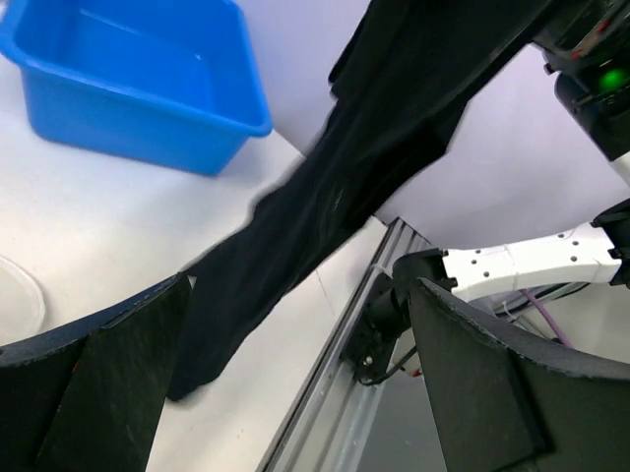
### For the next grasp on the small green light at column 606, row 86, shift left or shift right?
Right.

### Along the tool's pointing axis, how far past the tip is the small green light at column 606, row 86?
About 184 mm.

